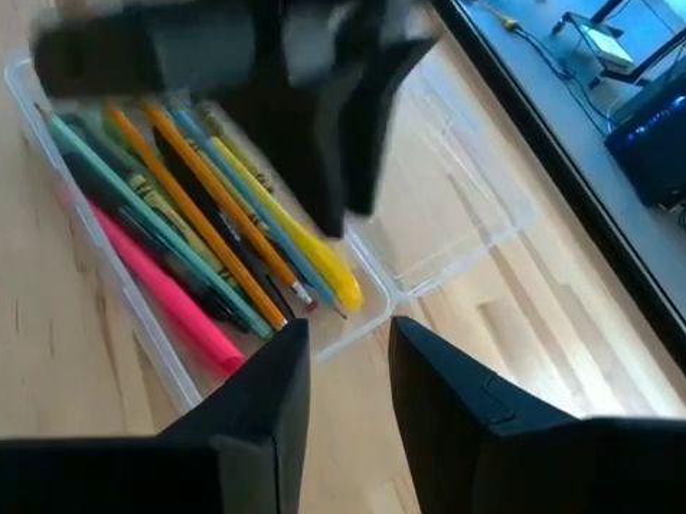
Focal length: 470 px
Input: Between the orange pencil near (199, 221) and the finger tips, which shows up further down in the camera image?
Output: the finger tips
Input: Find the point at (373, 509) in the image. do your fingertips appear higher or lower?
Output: higher
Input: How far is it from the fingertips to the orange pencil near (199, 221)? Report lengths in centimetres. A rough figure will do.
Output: about 15cm
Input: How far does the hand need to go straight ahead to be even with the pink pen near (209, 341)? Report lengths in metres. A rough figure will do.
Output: about 0.09m
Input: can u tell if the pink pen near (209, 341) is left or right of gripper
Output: left
